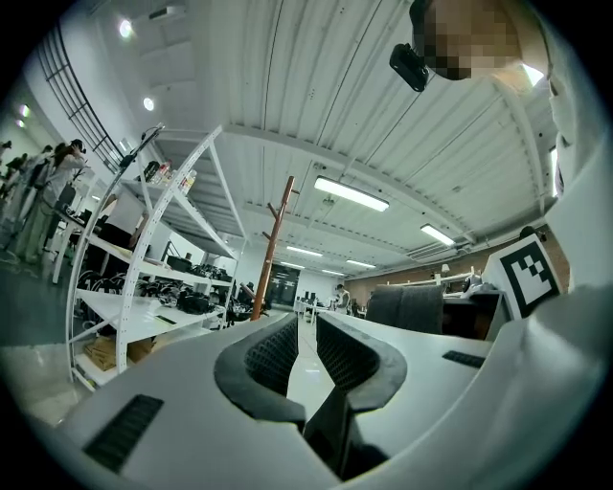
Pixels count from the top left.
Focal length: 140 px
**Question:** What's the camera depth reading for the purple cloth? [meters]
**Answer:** not visible

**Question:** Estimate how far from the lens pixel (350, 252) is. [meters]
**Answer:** 4.92 metres

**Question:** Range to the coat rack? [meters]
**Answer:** 0.67 metres

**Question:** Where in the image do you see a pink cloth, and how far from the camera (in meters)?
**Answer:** no pink cloth visible

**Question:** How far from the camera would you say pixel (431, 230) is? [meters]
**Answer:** 2.30 metres

